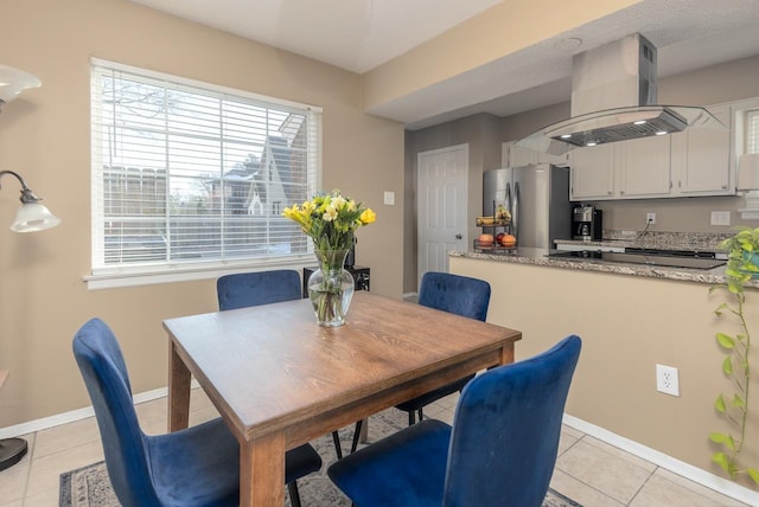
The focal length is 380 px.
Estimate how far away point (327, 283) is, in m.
1.526
